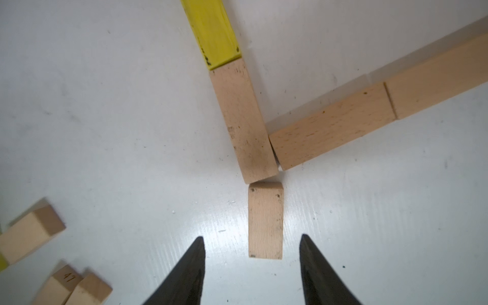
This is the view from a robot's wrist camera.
By how much should the gripper move forward to bring its tips level with the plain plank located at (x=58, y=288)? Report lengths in inches. The plain plank located at (x=58, y=288): 1.1 in.
camera to the short beige plank located at (x=356, y=116) distance pls
Report lengths in inches. It's 5.0 in away.
What horizontal-and-vertical displacement aligns the gripper with the short beige plank located at (x=356, y=116)? Report lengths in inches. Correction is 3.2 in to the right and 2.0 in up.
Which way, up or down in its own camera frame, should the end effector shift to point directly at the plain plank located at (x=58, y=288)? It has to go down to point at the plain plank located at (x=58, y=288).
What is the current distance between the fingertips and the block located at (x=265, y=198)? Report lengths in inches. Close to 2.0 in.
On which side, left or right, of the fingers is the plain plank located at (x=58, y=288)? Should be left.
